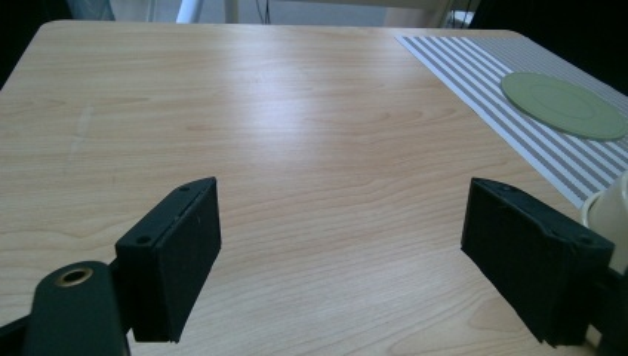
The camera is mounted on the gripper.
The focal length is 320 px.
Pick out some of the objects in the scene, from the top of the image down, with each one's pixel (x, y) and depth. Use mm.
striped placemat: [473, 68]; 485 mm
green round coaster: [563, 106]; 431 mm

